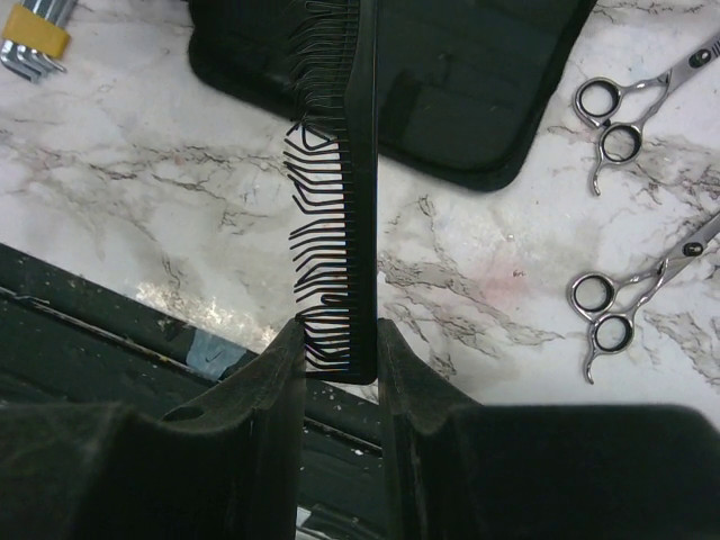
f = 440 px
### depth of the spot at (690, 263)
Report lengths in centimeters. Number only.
26.3

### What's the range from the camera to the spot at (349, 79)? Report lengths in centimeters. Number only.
11.0

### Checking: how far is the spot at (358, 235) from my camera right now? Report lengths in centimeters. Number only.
12.4

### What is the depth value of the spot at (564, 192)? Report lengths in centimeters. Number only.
26.5

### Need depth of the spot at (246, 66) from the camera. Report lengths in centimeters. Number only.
26.2

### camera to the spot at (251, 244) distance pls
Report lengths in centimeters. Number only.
27.0

